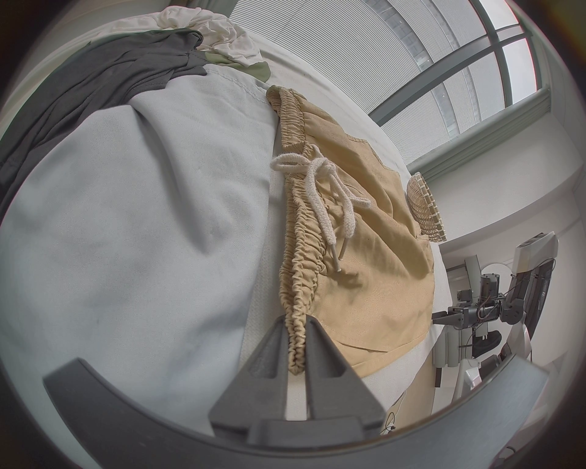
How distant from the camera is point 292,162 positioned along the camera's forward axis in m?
0.123

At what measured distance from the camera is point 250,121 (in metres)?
0.142

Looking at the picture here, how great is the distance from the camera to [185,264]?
70 mm

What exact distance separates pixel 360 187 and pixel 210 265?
0.190 metres

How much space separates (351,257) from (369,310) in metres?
0.070

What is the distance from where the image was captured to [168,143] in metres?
0.070

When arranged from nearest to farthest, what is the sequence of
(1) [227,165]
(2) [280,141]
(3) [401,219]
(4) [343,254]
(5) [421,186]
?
1. (1) [227,165]
2. (4) [343,254]
3. (2) [280,141]
4. (3) [401,219]
5. (5) [421,186]

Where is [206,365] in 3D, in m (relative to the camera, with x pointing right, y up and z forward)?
(-0.039, -0.058, 0.052)

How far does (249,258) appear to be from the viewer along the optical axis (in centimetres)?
9.5

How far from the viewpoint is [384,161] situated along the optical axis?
48.8cm

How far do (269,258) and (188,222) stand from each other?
0.199ft

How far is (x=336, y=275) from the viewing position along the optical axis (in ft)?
0.398

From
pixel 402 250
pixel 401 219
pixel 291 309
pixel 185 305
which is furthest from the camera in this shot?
pixel 401 219

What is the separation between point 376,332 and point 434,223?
1.474ft

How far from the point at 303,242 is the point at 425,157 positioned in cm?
202.0

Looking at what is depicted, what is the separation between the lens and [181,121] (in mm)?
77

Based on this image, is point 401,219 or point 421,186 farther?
point 421,186

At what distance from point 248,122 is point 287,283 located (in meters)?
0.160

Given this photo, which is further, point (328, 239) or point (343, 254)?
point (343, 254)

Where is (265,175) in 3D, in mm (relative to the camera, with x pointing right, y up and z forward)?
(-24, 52, 134)

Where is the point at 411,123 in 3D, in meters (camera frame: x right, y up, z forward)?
(1.066, 1.002, 1.019)

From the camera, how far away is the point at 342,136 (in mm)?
180
